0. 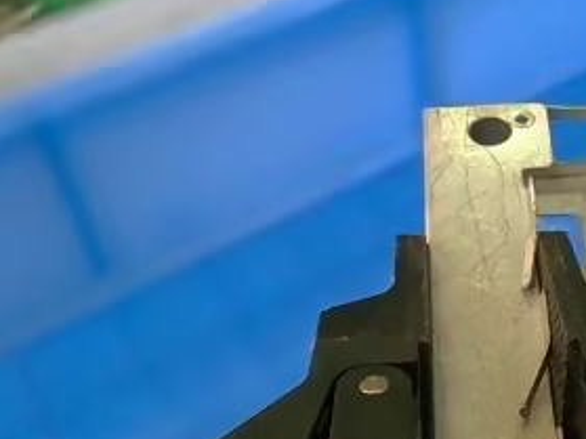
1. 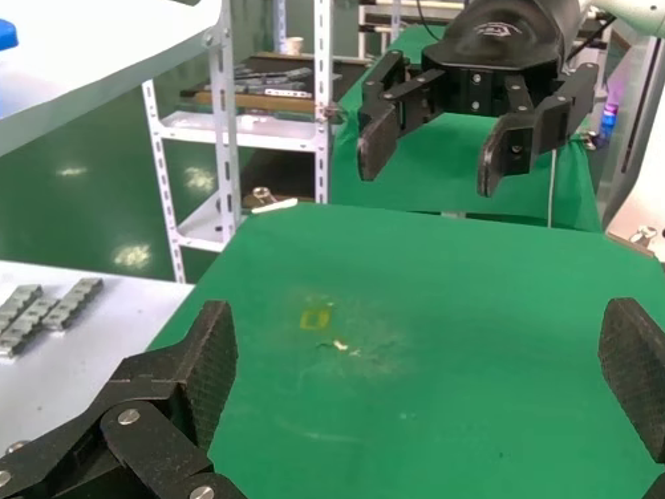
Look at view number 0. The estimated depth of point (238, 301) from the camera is 332 mm.
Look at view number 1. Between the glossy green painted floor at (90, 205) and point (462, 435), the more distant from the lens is the glossy green painted floor at (90, 205).
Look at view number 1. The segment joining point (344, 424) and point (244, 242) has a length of 346 mm.
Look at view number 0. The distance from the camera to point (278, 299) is 328 mm.
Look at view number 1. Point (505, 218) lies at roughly 1420 mm from the camera.
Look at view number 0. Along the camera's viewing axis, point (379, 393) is 120 mm out.
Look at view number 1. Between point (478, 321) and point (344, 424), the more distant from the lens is point (478, 321).
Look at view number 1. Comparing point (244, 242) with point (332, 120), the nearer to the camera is point (244, 242).
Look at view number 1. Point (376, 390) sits 562 mm from the camera.
